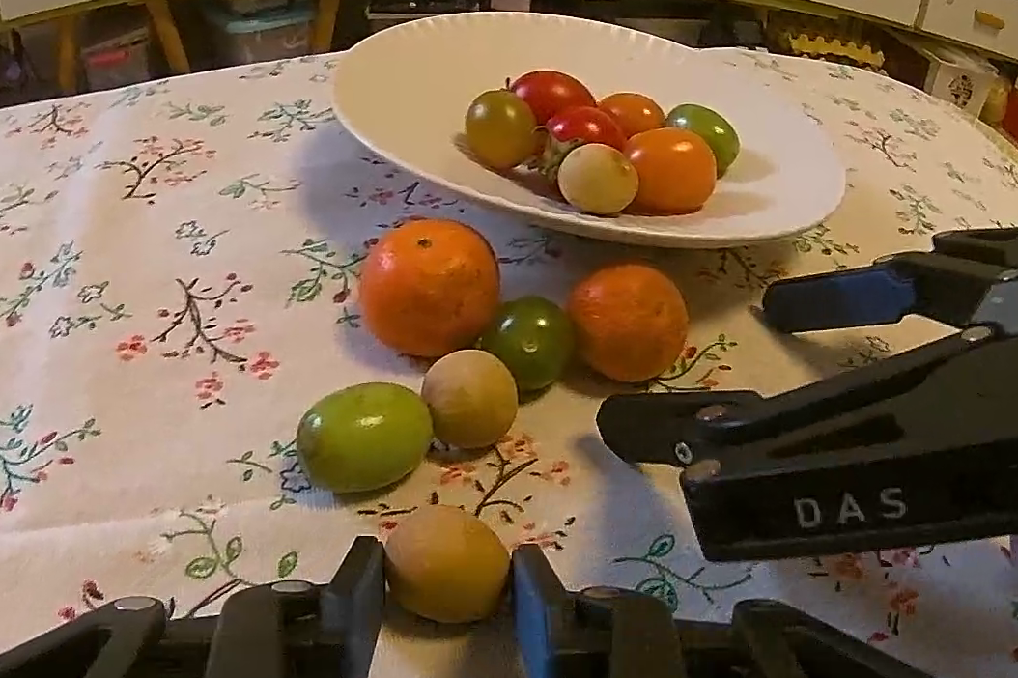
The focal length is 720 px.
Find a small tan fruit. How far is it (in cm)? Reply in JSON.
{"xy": [448, 567], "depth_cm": 14.4}
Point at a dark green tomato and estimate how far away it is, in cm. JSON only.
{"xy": [528, 336], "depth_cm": 20.1}
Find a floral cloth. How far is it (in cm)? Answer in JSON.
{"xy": [19, 380], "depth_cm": 20.7}
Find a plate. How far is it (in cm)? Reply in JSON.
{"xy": [406, 87], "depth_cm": 28.9}
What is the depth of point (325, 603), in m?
0.113
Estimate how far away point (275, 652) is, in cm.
8.5
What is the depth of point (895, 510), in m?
0.100
